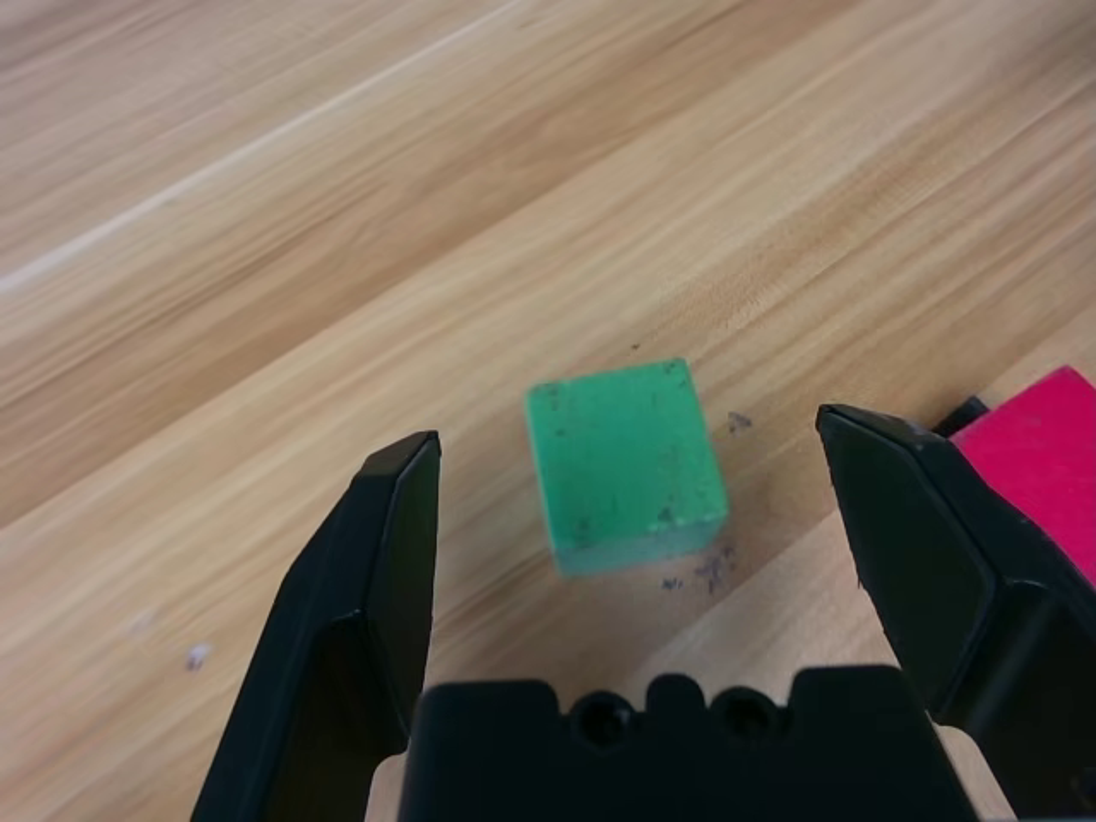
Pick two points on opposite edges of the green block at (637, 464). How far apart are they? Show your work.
True span ≈ 3.9 cm
Edge pixels: (539, 485), (712, 450)
Span in pixels = √((712 − 539)² + (485 − 450)²) = 177 px
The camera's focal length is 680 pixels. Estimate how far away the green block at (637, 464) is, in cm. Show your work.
Depth = focal length × true span ÷ span in pixels = 680 × 3.9 ÷ 177 = 15.0 cm
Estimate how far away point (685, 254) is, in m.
0.218
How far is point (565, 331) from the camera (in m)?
0.209
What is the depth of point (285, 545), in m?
0.187
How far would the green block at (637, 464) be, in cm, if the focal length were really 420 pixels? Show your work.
Depth = focal length × true span ÷ span in pixels = 420 × 3.9 ÷ 177 = 9.3 cm
